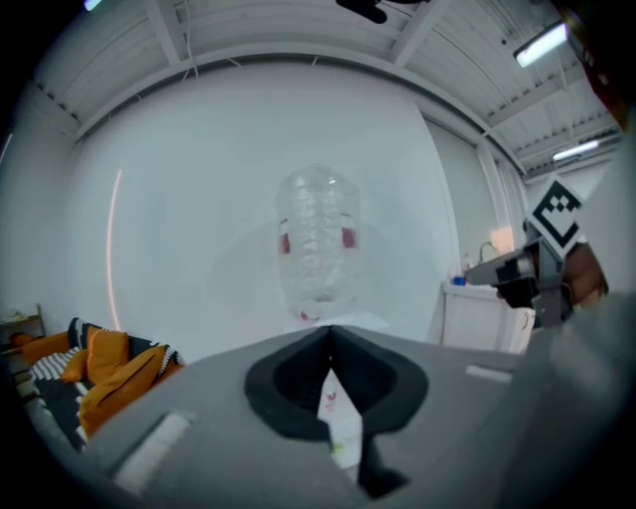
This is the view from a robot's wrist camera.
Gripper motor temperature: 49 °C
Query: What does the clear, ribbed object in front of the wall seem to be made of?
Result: It seems to be made of transparent plastic.
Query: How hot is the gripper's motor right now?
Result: The gripper motor is at 49 °C.
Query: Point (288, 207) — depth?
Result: 0.426 m.
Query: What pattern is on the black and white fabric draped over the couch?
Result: Stripes
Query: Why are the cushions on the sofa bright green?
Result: The cushions aren't green; they're orange.
